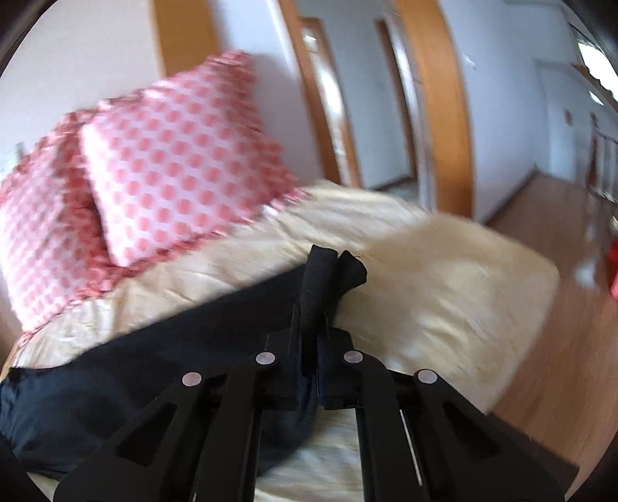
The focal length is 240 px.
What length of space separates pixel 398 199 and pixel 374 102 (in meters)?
2.35

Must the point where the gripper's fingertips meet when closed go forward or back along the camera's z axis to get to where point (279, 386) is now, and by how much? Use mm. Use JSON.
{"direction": "back", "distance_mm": 64}

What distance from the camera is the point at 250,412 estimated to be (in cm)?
5.1

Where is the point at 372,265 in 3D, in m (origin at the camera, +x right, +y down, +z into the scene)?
(0.062, 0.012, 0.231)

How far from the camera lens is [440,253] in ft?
0.71

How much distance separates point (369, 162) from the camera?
232.3 centimetres

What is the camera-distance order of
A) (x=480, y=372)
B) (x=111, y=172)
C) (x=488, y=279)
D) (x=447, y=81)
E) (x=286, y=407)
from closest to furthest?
(x=286, y=407)
(x=480, y=372)
(x=488, y=279)
(x=111, y=172)
(x=447, y=81)

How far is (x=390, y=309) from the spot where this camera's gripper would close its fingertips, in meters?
0.08

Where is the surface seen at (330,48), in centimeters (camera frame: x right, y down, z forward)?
(20.9, -195.2, 166.6)

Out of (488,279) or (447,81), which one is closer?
(488,279)

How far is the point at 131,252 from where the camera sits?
14.68 inches

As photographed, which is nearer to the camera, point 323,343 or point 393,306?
point 323,343

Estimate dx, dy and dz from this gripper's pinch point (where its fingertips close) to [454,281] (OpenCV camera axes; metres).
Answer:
(0.125, -0.012, 0.050)

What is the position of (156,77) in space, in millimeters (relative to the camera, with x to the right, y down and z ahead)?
(-379, -434, 381)

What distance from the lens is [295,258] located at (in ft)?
0.92

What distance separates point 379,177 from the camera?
2.44m

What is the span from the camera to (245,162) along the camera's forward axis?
1.373 feet

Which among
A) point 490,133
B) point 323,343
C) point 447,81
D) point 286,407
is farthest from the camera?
point 490,133

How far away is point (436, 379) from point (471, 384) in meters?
0.08

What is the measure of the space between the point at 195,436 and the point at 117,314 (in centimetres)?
33.9

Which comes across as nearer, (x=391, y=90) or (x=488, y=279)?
(x=488, y=279)

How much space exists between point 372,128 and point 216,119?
2250 mm

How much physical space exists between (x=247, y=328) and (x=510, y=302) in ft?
0.70

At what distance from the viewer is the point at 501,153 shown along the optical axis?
128.1 cm

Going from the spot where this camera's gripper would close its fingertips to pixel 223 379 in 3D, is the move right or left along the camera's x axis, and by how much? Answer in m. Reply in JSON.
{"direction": "left", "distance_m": 0.029}

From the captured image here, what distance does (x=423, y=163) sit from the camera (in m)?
1.32

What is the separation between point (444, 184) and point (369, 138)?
121.4 centimetres
